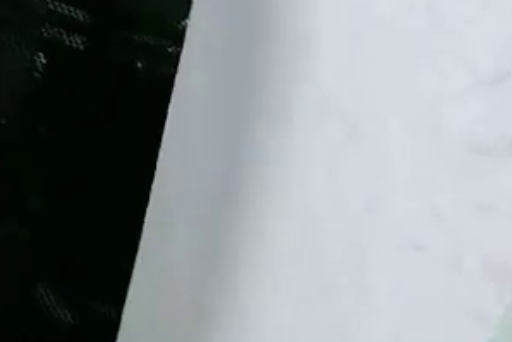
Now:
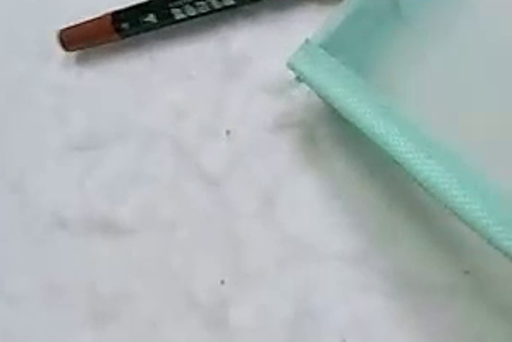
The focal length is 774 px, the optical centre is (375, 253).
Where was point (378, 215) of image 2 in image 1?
out of view
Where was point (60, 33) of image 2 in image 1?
out of view
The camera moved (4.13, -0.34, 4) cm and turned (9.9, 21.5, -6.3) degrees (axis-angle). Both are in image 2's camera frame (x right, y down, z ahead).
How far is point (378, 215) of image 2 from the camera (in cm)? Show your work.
Same point in image 1: out of view, so can't triangulate
Depth ≈ 23.0 cm
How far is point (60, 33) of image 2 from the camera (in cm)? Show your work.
Same point in image 1: out of view, so can't triangulate
Depth ≈ 28.7 cm
